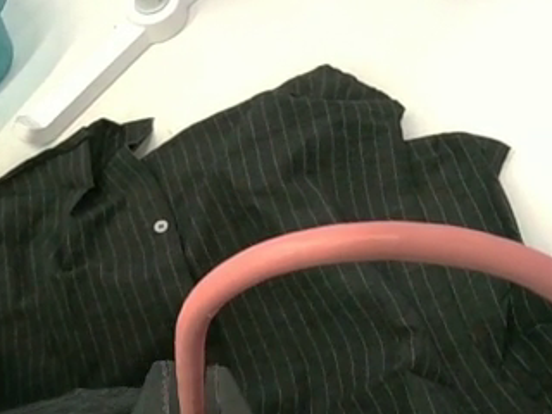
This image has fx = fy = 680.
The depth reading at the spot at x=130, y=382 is 47cm.
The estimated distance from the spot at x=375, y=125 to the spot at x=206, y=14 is 24cm.
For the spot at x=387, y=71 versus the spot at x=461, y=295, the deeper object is the spot at x=387, y=71.
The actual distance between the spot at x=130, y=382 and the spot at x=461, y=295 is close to 23cm.
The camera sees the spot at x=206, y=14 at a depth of 69cm.
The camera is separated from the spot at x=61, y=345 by 50cm.
